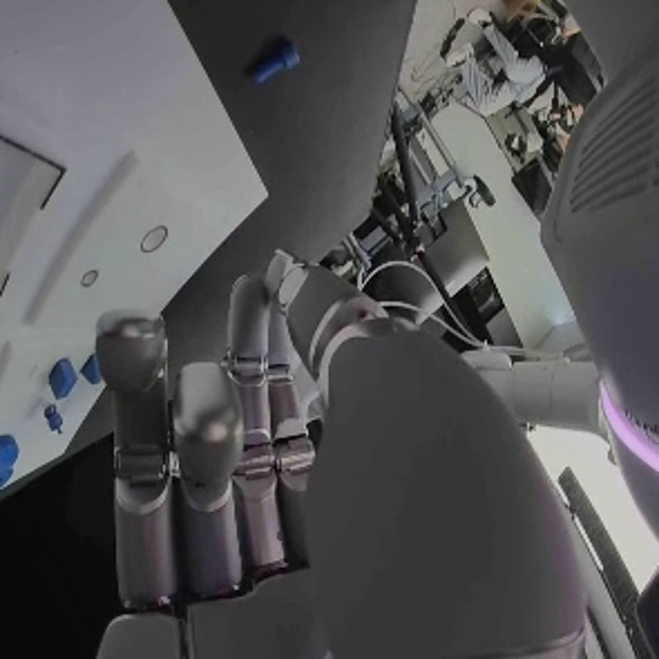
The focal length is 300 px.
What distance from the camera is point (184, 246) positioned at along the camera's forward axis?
0.778 ft

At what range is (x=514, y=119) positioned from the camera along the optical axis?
223.5 cm

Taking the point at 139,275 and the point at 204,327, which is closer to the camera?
the point at 139,275

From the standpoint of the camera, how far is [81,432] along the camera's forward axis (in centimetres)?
31.7

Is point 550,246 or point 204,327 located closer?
point 550,246

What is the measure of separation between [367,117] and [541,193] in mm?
2945

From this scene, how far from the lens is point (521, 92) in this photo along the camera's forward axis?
67.32 inches

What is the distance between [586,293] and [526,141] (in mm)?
3014

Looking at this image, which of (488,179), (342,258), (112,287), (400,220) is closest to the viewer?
(112,287)

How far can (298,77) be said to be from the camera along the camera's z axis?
19.1 centimetres

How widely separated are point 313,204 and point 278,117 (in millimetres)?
206

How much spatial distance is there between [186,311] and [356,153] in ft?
0.892

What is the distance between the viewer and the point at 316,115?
0.246 meters

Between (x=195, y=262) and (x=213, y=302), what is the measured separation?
5.74 inches

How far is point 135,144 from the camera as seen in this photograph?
0.129m

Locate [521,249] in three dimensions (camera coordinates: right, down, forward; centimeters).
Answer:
(194.9, -72.5, 269.0)

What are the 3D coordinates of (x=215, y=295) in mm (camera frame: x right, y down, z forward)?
(-160, -41, 408)

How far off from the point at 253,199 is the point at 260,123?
79mm

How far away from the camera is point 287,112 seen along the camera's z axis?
218 millimetres

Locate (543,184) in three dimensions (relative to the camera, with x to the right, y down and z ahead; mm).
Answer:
(1947, -1156, 2276)

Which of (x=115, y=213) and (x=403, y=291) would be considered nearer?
(x=115, y=213)

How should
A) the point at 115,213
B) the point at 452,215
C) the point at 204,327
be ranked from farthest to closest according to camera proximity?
the point at 452,215
the point at 204,327
the point at 115,213

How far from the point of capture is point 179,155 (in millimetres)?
162
